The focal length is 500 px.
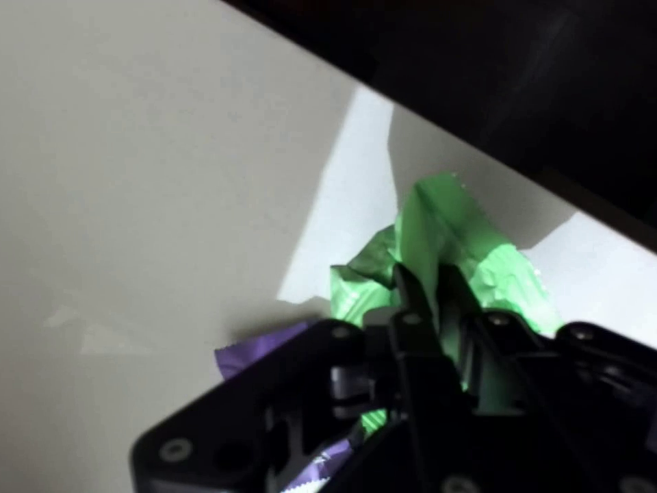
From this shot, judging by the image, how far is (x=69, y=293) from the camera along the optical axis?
22.3cm

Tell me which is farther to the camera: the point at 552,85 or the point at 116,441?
the point at 552,85

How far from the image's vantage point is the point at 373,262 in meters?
0.169

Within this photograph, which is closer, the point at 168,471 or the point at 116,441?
the point at 168,471

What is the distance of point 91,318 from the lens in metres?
0.224

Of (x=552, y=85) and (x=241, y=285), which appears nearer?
(x=241, y=285)

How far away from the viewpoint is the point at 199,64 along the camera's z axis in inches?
7.96

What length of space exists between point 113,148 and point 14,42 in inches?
2.19

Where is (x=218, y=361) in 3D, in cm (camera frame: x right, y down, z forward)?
(-4.8, 5.0, 21.9)

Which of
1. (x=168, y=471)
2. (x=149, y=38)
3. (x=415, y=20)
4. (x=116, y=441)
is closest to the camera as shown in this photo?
(x=168, y=471)

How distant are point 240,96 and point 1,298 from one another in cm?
14.0

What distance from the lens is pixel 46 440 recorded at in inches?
9.32

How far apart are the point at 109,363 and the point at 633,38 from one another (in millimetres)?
1171

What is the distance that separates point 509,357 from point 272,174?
0.431 feet

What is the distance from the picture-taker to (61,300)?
0.223 metres

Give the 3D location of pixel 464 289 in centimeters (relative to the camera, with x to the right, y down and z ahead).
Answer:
(4.0, 1.3, 14.9)

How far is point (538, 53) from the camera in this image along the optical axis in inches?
40.72

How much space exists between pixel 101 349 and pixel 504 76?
3.368 feet

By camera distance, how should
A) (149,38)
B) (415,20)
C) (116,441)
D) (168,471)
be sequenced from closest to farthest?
(168,471), (149,38), (116,441), (415,20)

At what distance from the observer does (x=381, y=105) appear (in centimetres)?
20.2

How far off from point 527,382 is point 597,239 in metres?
0.138

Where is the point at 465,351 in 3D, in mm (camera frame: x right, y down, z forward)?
(37, 28, 135)

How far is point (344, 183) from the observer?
0.684ft
